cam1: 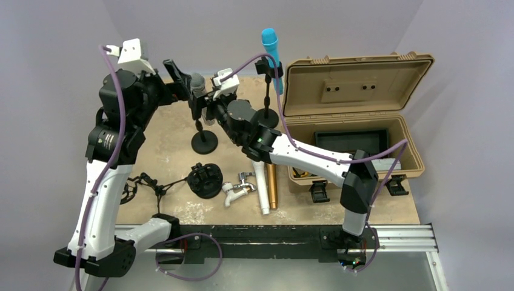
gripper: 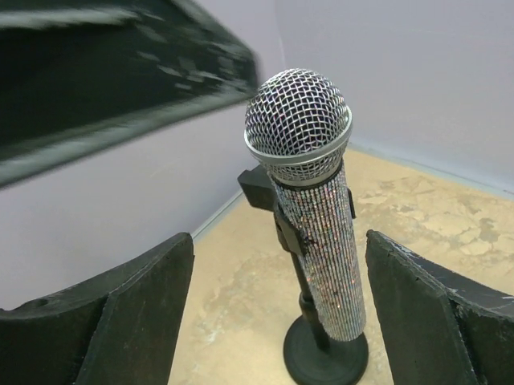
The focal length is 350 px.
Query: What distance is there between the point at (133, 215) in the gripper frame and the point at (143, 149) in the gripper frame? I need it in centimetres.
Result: 11.6 centimetres.
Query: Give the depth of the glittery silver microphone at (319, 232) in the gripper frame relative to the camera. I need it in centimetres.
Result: 19.4 centimetres.
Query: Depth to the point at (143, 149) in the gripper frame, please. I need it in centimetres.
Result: 58.0 centimetres.
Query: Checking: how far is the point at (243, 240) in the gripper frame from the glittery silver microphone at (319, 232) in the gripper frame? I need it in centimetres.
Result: 43.0 centimetres.
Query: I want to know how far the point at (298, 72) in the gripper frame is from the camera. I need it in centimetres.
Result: 15.8 centimetres.
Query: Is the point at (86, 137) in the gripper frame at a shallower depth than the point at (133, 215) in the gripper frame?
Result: Yep.
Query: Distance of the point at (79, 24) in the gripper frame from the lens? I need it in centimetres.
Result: 7.0 centimetres.
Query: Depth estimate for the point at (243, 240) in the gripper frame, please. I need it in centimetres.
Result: 61.6 centimetres.
